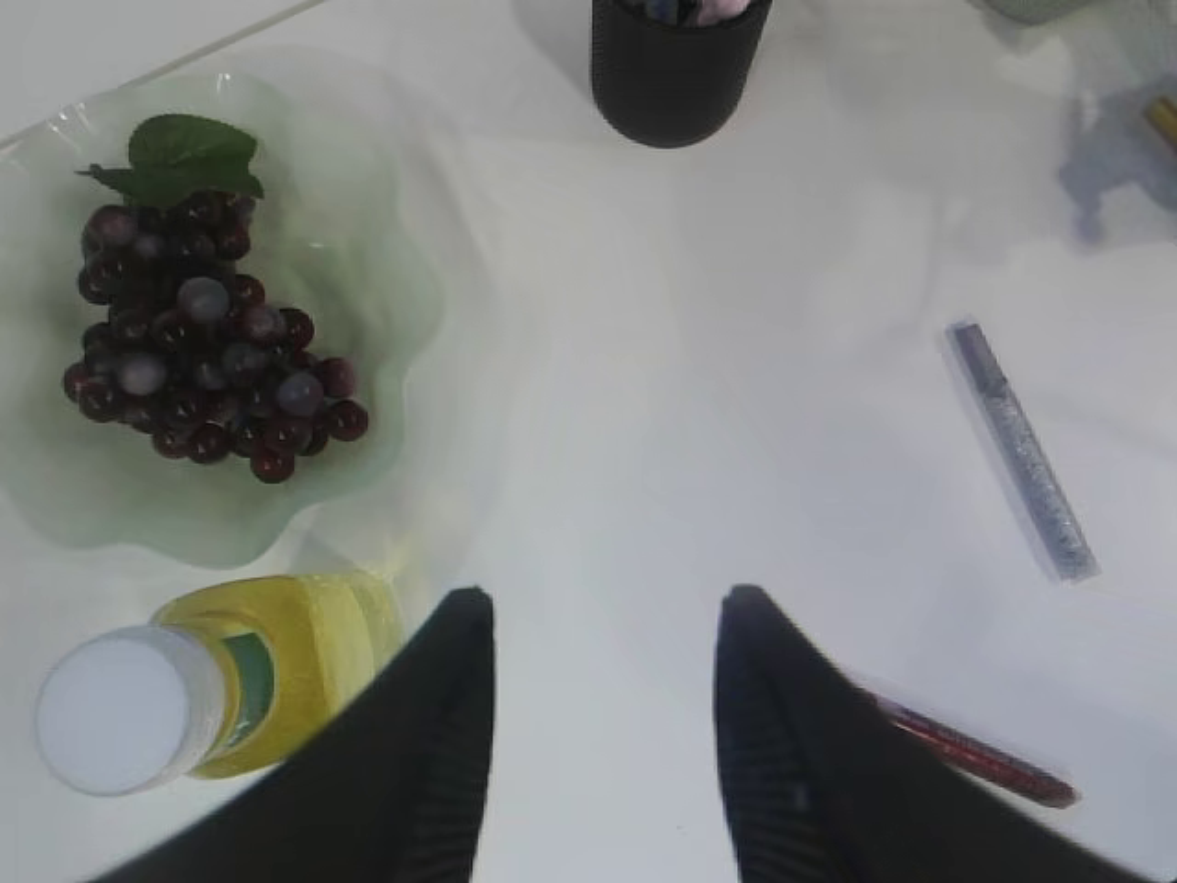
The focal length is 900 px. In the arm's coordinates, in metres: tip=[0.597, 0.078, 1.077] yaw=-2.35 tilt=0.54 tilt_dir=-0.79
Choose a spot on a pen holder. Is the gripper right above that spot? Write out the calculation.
Pen holder: pixel (668, 83)
Going straight down, the gripper lands at: (591, 591)
Error right in the image ≈ 0.033 m
Error up in the image ≈ 0.227 m
Image right, in the arm's axes = (cos(yaw), sin(yaw)) = (cos(-2.35), sin(-2.35)) = (-0.703, -0.711)
Image up, in the arm's axes = (-sin(yaw), cos(yaw)) = (0.711, -0.703)
Move = error right × image right + error up × image up = 0.033 × (-0.703, -0.711) + 0.227 × (0.711, -0.703) = (0.138, -0.183) m
New position = tip + move = (0.597, 0.078) + (0.138, -0.183) = (0.735, -0.105) m
Distance to move = √(0.138² + (-0.183)²) = 0.229 m
Lined up (within 0.02 m)? 0.229 ≥ 0.02, so no
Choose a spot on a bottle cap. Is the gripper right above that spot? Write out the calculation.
Bottle cap: pixel (133, 707)
Going straight down, the gripper lands at: (591, 591)
Error right in the image ≈ -0.113 m
Error up in the image ≈ -0.024 m
Image right, in the arm's axes = (cos(yaw), sin(yaw)) = (cos(-2.35), sin(-2.35)) = (-0.703, -0.711)
Image up, in the arm's axes = (-sin(yaw), cos(yaw)) = (0.711, -0.703)
Move = error right × image right + error up × image up = -0.113 × (-0.703, -0.711) + (-0.024) × (0.711, -0.703) = (0.062, 0.097) m
New position = tip + move = (0.597, 0.078) + (0.062, 0.097) = (0.659, 0.175) m
Distance to move = √(0.062² + 0.097²) = 0.115 m
Lined up (within 0.02 m)? 0.115 ≥ 0.02, so no
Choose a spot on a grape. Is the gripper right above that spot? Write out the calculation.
Grape: pixel (203, 295)
Going straight down, the gripper lands at: (591, 591)
Error right in the image ≈ -0.156 m
Error up in the image ≈ 0.116 m
Image right, in the arm's axes = (cos(yaw), sin(yaw)) = (cos(-2.35), sin(-2.35)) = (-0.703, -0.711)
Image up, in the arm's axes = (-sin(yaw), cos(yaw)) = (0.711, -0.703)
Move = error right × image right + error up × image up = -0.156 × (-0.703, -0.711) + 0.116 × (0.711, -0.703) = (0.192, 0.029) m
New position = tip + move = (0.597, 0.078) + (0.192, 0.029) = (0.789, 0.107) m
Distance to move = √(0.192² + 0.029²) = 0.194 m
Lined up (within 0.02 m)? 0.194 ≥ 0.02, so no
